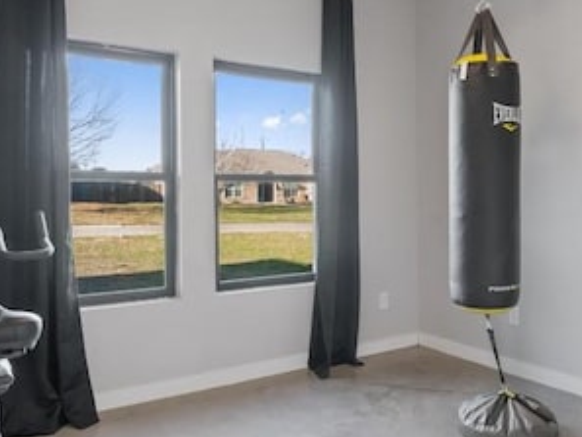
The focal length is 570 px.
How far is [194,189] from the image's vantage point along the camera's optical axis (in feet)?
11.7

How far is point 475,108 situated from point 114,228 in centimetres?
217

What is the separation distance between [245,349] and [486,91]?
2.23 meters

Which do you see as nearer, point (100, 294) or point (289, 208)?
point (100, 294)

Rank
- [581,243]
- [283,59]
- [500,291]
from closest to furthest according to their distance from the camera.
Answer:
1. [500,291]
2. [581,243]
3. [283,59]

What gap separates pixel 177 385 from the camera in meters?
3.54

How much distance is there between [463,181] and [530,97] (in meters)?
1.17

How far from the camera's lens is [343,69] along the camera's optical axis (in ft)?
13.0

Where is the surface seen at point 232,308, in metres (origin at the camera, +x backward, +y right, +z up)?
(-3.72, -0.36, -0.58)

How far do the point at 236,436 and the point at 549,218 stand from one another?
2.25 metres

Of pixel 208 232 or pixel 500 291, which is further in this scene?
pixel 208 232

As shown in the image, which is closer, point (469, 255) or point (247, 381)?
point (469, 255)

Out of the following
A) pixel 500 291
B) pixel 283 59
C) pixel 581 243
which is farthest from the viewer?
pixel 283 59

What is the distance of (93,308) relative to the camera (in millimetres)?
3311

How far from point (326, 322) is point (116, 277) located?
1395 mm

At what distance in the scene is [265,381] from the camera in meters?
3.75

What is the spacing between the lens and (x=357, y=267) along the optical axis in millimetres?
4048

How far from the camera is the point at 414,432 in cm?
287

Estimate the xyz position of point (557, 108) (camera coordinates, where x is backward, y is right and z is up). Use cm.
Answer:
(-334, 165, 68)

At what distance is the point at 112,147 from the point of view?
343 centimetres

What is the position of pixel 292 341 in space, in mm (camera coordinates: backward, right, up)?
(-3939, 30, -843)

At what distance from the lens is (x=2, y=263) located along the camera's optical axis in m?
2.94

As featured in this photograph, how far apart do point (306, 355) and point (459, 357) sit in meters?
1.14
